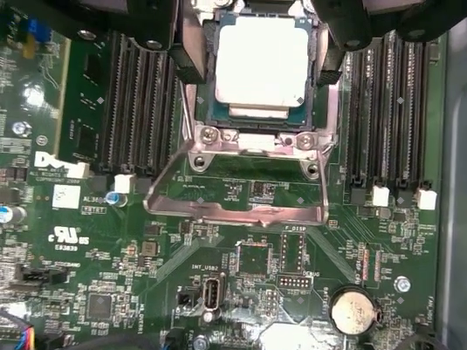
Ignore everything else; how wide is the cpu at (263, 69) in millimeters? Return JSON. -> {"value_mm": 44}
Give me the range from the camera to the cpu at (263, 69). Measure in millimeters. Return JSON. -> {"value_mm": 163}
